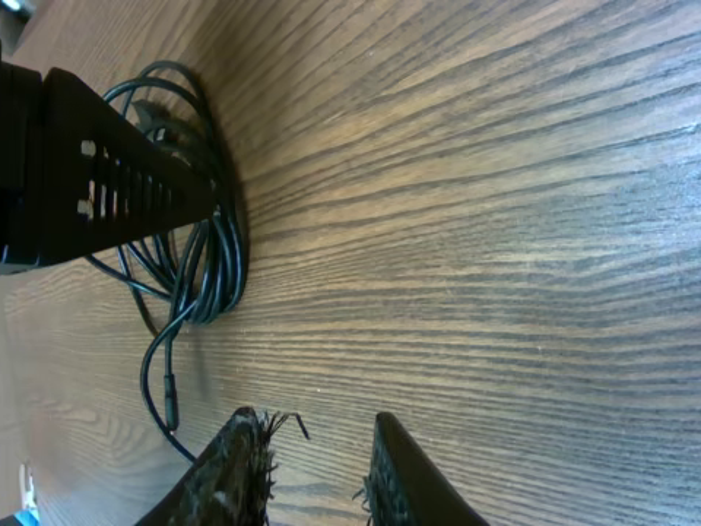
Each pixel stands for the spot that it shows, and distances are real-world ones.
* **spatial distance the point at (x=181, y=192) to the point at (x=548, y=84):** 14.3 centimetres
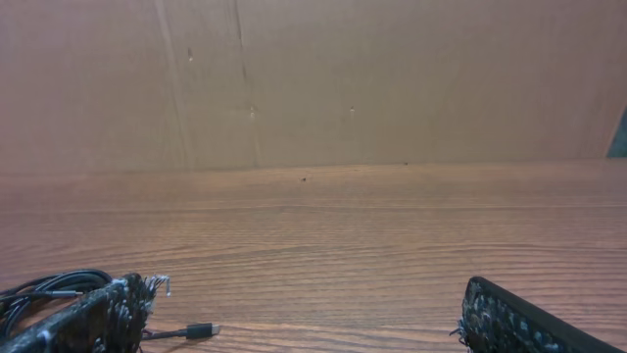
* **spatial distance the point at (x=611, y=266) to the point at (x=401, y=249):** 21.8 centimetres
